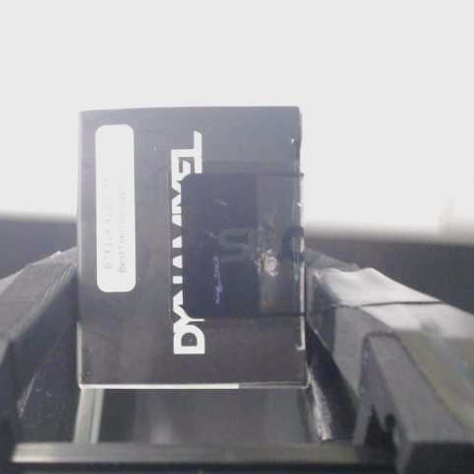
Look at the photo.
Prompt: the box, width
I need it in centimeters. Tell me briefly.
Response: 4.8 cm, roughly.

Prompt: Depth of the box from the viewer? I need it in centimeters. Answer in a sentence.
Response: I'd say 13.7 cm.

